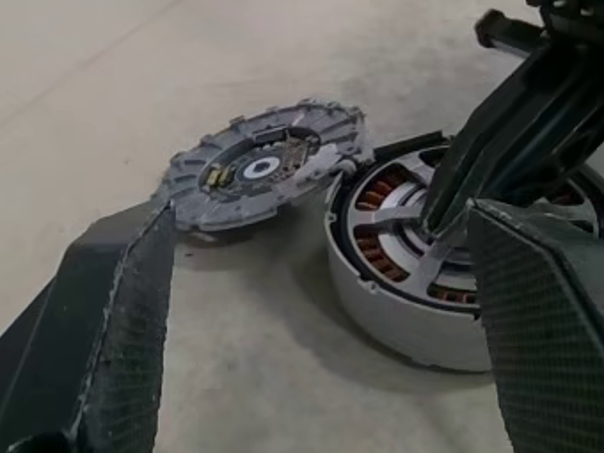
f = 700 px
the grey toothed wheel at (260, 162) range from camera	0.29 metres
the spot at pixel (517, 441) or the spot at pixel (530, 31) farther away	the spot at pixel (530, 31)
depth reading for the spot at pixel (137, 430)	0.08 metres
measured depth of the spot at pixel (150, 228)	0.09 metres
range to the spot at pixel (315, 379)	0.22 metres
